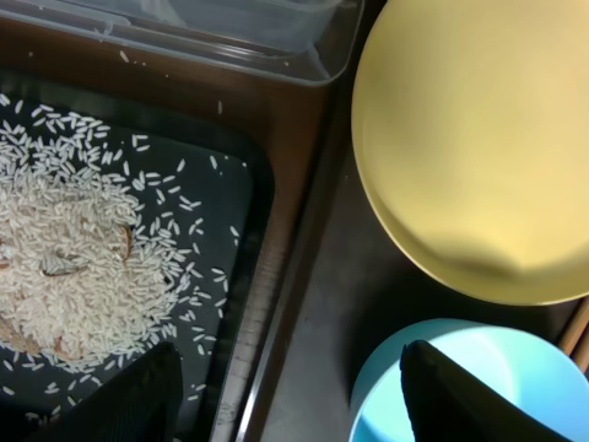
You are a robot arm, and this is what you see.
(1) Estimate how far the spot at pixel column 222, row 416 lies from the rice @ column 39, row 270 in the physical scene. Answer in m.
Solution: ~0.122 m.
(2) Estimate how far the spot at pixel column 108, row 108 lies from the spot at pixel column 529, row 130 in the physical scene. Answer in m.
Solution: ~0.220 m.
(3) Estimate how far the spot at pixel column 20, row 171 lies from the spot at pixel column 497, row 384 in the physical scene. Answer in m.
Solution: ~0.279 m.
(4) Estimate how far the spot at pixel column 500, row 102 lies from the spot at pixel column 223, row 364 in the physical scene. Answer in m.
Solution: ~0.203 m.
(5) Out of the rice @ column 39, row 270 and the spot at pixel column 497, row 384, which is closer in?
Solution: The rice @ column 39, row 270.
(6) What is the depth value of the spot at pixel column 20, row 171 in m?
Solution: ~0.197 m.
